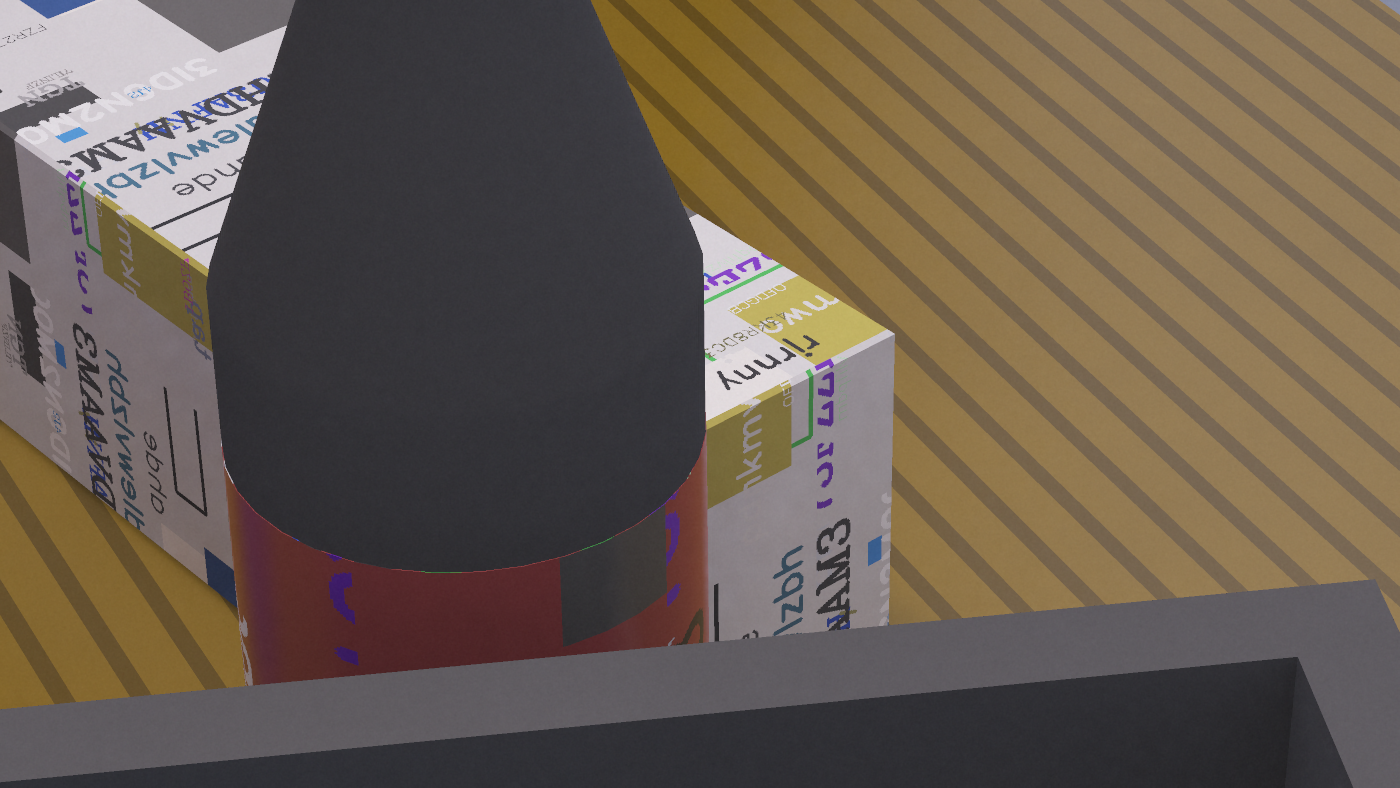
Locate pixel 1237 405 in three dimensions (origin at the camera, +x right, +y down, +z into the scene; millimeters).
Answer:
(95, 2, 680)

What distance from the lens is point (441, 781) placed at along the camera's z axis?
0.419m

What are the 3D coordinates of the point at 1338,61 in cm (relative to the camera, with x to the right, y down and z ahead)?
(12.9, -6.7, 77.9)

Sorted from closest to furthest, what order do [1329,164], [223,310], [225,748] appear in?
[225,748] < [223,310] < [1329,164]

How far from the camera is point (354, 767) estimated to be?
1.365 ft

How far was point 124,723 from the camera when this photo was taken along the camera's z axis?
41.8 cm

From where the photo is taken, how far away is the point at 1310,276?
2.341 ft

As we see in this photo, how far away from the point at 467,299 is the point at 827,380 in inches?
5.73

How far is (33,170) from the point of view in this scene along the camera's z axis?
2.063 ft

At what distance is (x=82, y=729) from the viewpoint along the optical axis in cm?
41.8

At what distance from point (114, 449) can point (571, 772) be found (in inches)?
9.58

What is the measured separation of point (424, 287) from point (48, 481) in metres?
0.244

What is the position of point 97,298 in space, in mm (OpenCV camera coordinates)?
(-98, -16, 629)

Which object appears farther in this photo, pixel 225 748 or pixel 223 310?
pixel 223 310

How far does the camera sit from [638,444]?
1.490 feet

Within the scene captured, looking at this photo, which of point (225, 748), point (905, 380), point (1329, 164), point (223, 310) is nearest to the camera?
point (225, 748)

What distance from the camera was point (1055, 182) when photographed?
742mm

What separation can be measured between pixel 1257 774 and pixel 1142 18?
1.248ft

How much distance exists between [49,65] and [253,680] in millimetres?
195

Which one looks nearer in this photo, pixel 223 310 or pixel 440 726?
pixel 440 726

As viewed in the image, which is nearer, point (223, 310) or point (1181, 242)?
point (223, 310)

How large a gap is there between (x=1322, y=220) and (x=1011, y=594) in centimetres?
13.3

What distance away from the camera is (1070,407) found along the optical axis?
2.230ft
